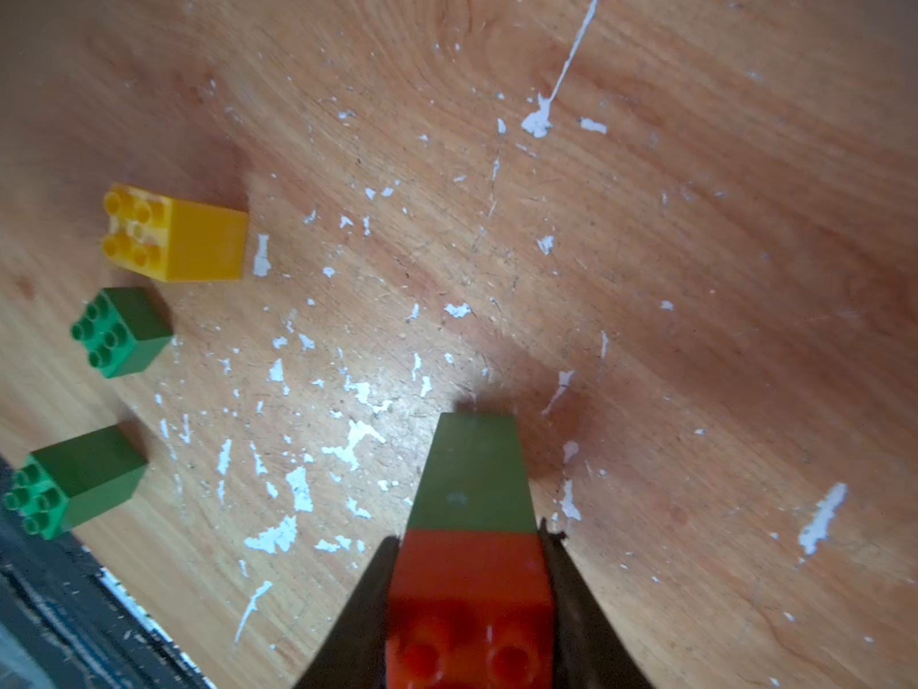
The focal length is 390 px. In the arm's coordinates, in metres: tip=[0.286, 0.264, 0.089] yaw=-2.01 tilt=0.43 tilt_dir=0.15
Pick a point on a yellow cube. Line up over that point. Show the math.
Yellow cube: at (174, 240)
Going straight down, the gripper lands at: (474, 558)
Offset right in the image ≈ -0.135 m
Offset up in the image ≈ 0.079 m
Image right, in the arm's axes = (cos(yaw), sin(yaw)) = (cos(-2.01), sin(-2.01)) = (-0.425, -0.905)
Image up, in the arm's axes = (-sin(yaw), cos(yaw)) = (0.905, -0.425)
Move = offset right × image right + offset up × image up = -0.135 × (-0.425, -0.905) + 0.079 × (0.905, -0.425) = (0.129, 0.089) m
Goal = tip + move = (0.286, 0.264) + (0.129, 0.089) = (0.415, 0.353) m
Length of the move = √(0.129² + 0.089²) = 0.157 m
Lined up to begin with (within 0.02 m)? 0.157 ≥ 0.02, so no
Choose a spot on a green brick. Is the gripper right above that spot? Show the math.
Green brick: at (124, 333)
Going straight down, the gripper lands at: (474, 558)
Offset right in the image ≈ -0.195 m
Offset up in the image ≈ 0.040 m
Image right, in the arm's axes = (cos(yaw), sin(yaw)) = (cos(-2.01), sin(-2.01)) = (-0.425, -0.905)
Image up, in the arm's axes = (-sin(yaw), cos(yaw)) = (0.905, -0.425)
Move = offset right × image right + offset up × image up = -0.195 × (-0.425, -0.905) + 0.040 × (0.905, -0.425) = (0.119, 0.159) m
Goal = tip + move = (0.286, 0.264) + (0.119, 0.159) = (0.405, 0.423) m
Length of the move = √(0.119² + 0.159²) = 0.199 m
Lined up (within 0.02 m)? 0.199 ≥ 0.02, so no
